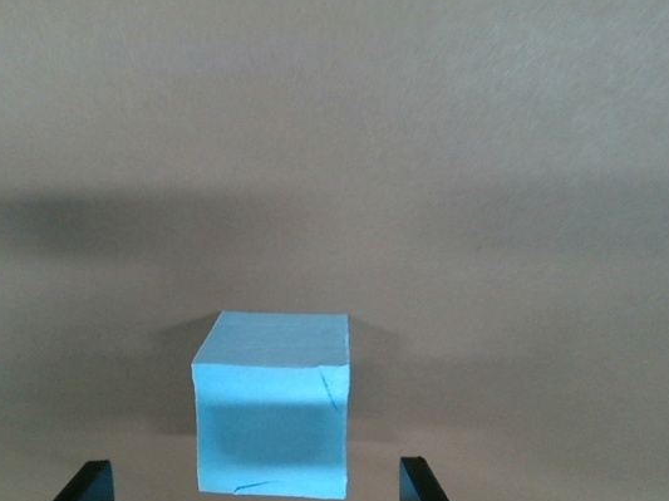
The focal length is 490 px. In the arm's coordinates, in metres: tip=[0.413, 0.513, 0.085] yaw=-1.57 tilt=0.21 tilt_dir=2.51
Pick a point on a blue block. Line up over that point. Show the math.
Blue block: at (270, 373)
Where the gripper would land: (267, 431)
Error right in the picture ≈ 0.002 m
Error up in the picture ≈ 0.024 m
Picture right, in the arm's axes = (cos(yaw), sin(yaw)) = (cos(-1.57), sin(-1.57)) = (0.001, -1.000)
Picture up, in the arm's axes = (-sin(yaw), cos(yaw)) = (1.000, 0.001)
Move = error right × picture right + error up × picture up = 0.002 × (0.001, -1.000) + 0.024 × (1.000, 0.001) = (0.024, -0.002) m
New position = tip + move = (0.413, 0.513) + (0.024, -0.002) = (0.437, 0.511) m
Length of the move = √(0.024² + (-0.002)²) = 0.024 m
Lined up already (within 0.02 m)? 0.024 ≥ 0.02, so no
